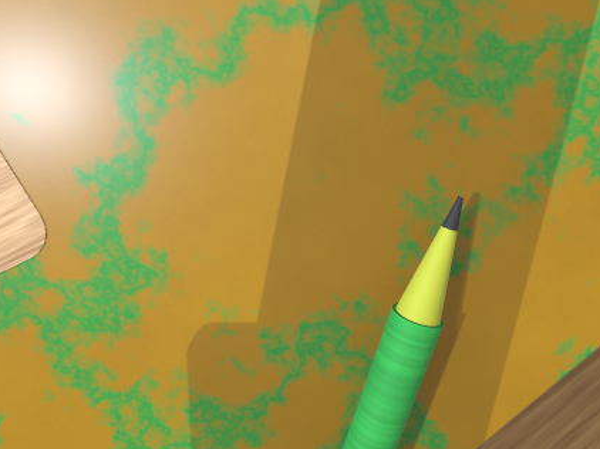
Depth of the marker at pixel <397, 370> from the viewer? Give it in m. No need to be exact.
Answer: The marker at pixel <397, 370> sits about 0.20 meters away.
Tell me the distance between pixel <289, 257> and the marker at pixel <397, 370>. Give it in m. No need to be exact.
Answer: About 0.05 meters, straight-line.
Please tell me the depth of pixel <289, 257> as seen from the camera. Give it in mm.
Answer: Depth: 212 millimeters.
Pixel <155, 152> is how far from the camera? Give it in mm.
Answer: The camera is 208 millimeters from pixel <155, 152>.
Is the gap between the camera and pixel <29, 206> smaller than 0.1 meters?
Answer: No.
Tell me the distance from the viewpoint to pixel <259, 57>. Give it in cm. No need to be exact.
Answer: 20 centimeters.
